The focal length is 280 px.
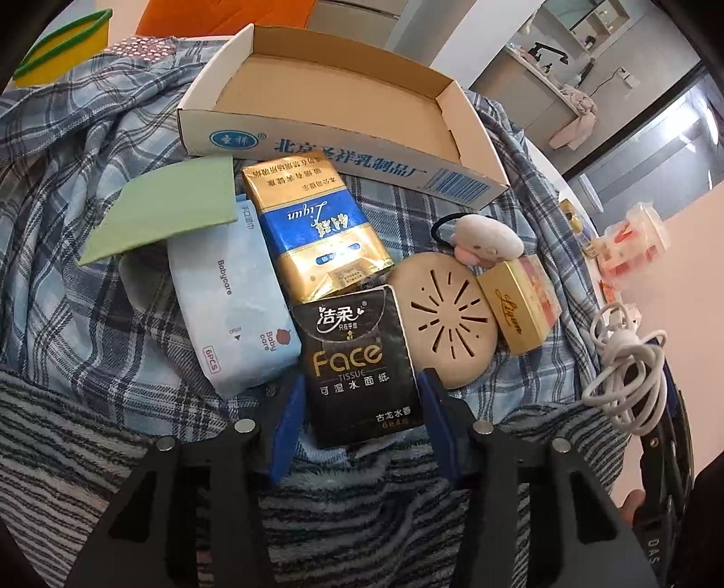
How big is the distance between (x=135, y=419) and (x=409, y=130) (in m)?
0.29

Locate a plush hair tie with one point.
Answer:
(484, 240)

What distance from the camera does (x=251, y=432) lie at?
71 millimetres

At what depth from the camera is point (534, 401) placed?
0.17 meters

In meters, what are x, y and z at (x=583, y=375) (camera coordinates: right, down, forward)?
(0.212, 0.070, 0.196)

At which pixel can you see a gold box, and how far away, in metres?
[521, 308], 0.142 metres

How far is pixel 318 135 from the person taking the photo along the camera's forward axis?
13.9cm

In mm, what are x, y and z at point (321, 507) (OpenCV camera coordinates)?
(-13, 71, 76)

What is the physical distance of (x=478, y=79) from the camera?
95.0 centimetres

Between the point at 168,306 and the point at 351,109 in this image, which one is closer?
the point at 168,306

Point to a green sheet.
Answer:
[168,208]

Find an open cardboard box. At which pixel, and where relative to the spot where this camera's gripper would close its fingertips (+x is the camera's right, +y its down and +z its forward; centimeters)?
(344, 104), offset (-1.4, -21.2, 7.3)

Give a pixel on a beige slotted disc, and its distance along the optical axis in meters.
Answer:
[444,312], 0.151 meters

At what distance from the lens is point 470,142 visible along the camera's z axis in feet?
0.73

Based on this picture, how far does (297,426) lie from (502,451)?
67 mm

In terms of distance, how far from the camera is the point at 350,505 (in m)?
0.08

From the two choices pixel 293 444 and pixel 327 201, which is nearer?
pixel 293 444

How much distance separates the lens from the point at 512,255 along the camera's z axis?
0.477 feet

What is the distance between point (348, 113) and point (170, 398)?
0.24m

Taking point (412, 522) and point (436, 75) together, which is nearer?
point (412, 522)

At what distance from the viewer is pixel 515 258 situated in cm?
14.9

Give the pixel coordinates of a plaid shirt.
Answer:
[91,226]

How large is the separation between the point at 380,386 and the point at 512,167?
276mm
